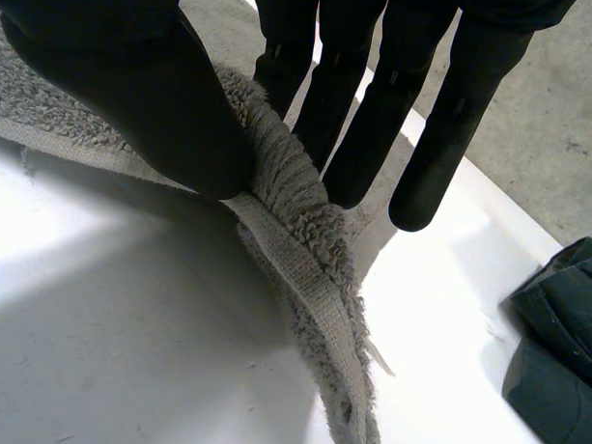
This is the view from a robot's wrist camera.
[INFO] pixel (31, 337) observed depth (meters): 0.114
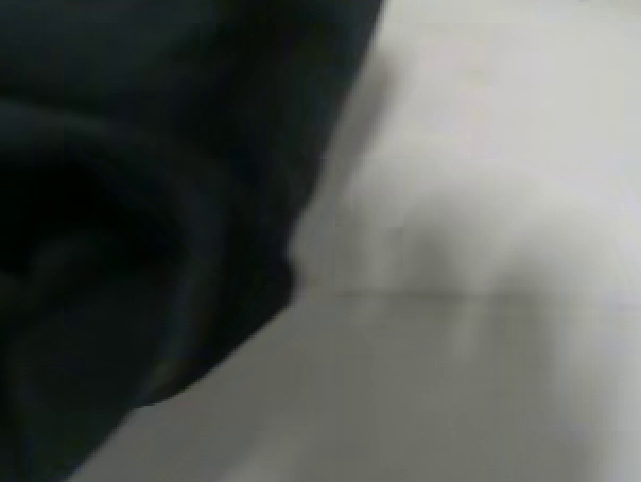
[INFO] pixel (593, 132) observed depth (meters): 0.312
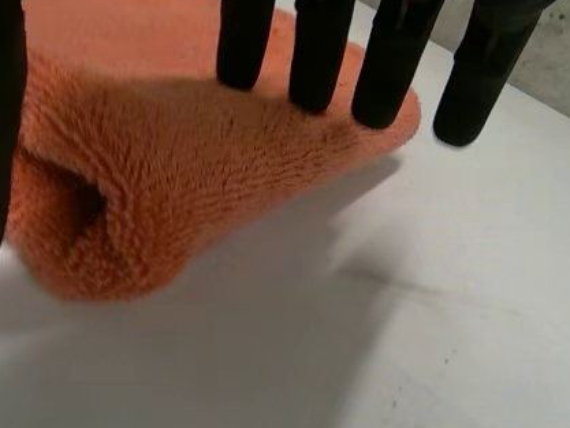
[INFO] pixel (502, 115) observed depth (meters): 0.470
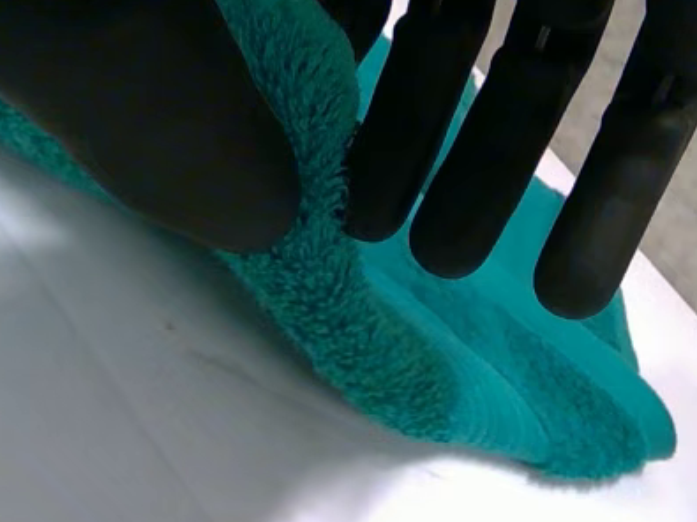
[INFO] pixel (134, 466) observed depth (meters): 0.132
